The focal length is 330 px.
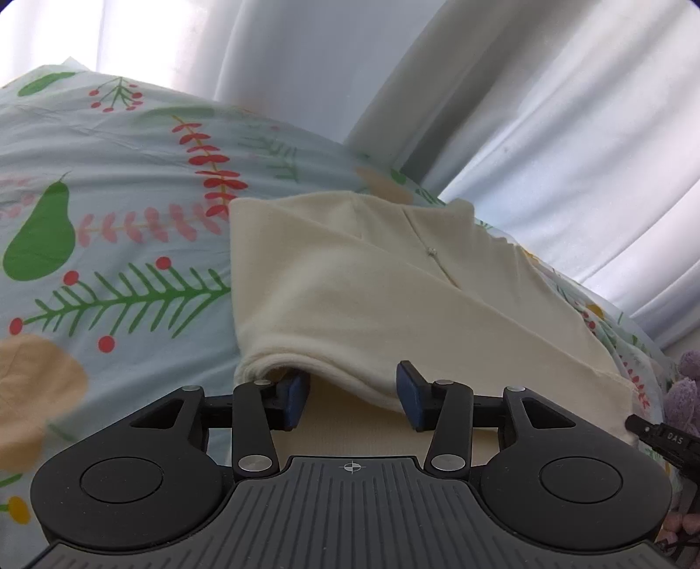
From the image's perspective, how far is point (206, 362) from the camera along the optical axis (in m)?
0.155

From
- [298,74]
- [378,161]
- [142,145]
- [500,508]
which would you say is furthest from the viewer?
[378,161]

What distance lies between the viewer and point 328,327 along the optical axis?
16.6 centimetres

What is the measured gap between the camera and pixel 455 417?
7.9 centimetres

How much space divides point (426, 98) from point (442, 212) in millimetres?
126

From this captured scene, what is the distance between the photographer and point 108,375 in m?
0.124

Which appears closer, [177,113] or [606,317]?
[177,113]

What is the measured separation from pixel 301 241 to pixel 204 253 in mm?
62

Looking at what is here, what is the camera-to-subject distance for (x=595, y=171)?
1.111 feet

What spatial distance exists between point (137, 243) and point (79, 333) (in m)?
0.069

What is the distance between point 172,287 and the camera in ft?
0.554

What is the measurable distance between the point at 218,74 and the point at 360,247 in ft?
0.919

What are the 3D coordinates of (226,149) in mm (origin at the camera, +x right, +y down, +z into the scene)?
(-106, -120, 251)

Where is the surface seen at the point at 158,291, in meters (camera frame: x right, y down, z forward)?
(-0.108, 0.001, 0.163)

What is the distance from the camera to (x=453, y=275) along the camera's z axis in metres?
0.276

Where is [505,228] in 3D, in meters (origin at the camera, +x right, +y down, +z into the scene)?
(0.234, -0.091, 0.451)

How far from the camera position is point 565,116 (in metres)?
0.290

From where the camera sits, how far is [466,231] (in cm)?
31.6

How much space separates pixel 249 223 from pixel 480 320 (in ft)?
0.560

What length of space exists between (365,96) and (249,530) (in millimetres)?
360

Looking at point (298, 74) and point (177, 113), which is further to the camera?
point (298, 74)

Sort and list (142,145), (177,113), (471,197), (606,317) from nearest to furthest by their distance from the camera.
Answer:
(142,145) < (177,113) < (471,197) < (606,317)
